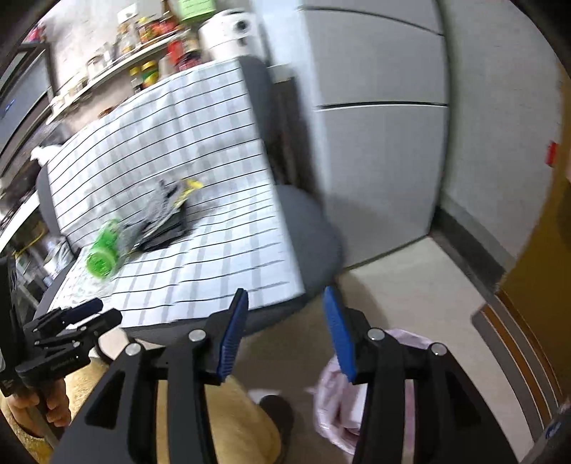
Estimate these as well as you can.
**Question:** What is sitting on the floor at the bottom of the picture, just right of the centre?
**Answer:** It's a pale pink or lilac plastic tub, partly hidden behind a dark gripper finger.

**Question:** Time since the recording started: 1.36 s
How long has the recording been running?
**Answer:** The recording has been running for 1.36 seconds.

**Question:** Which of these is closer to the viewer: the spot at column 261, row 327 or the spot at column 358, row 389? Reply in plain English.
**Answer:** That's the spot at column 261, row 327.

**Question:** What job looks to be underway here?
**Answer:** Possibly handling items on a covered surface

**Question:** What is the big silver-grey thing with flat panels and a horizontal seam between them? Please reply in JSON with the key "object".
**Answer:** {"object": "refrigerator"}

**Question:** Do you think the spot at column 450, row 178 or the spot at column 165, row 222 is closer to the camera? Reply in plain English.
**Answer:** The spot at column 165, row 222, it seems.

